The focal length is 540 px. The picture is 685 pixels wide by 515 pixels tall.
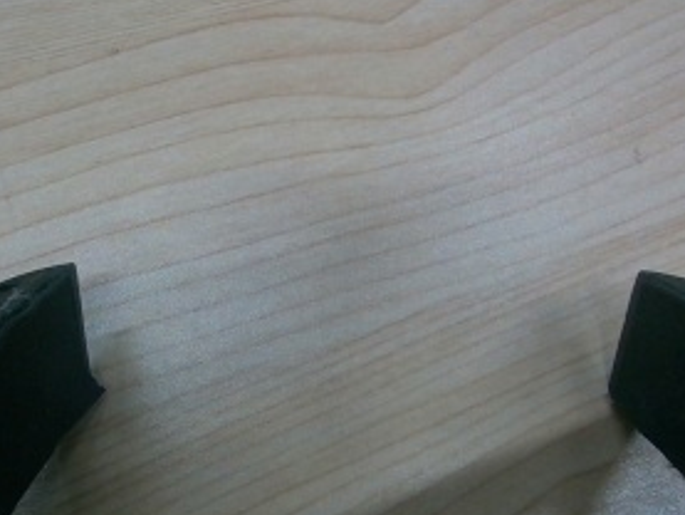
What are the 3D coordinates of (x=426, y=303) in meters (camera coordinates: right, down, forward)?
(0.016, 0.009, 0.106)

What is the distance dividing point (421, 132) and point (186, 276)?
0.200ft

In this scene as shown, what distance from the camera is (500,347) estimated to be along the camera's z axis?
4.07 inches

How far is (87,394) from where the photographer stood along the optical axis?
8.9 centimetres

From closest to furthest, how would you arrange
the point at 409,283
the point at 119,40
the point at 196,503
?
the point at 196,503, the point at 409,283, the point at 119,40

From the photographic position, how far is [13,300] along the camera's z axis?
68 mm

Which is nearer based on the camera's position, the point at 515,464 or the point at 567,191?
the point at 515,464

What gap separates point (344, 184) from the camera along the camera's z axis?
116mm

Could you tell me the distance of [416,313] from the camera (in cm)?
10.5

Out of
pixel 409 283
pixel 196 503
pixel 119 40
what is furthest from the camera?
pixel 119 40

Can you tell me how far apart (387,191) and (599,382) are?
0.055m

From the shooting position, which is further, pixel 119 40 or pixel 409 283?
pixel 119 40

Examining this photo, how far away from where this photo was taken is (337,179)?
0.116m

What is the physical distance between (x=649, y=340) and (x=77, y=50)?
133 millimetres

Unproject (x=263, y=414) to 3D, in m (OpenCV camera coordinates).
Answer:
(-0.014, 0.028, 0.094)

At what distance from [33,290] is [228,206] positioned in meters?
0.047

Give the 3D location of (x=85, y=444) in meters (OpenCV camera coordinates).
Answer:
(-0.045, 0.033, 0.089)

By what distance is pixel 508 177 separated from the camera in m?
0.120

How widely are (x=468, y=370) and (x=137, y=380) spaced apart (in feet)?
0.201

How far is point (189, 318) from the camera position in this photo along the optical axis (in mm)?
101

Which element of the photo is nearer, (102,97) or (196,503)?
(196,503)

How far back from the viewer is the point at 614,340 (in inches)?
4.16

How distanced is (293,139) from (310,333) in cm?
4.5
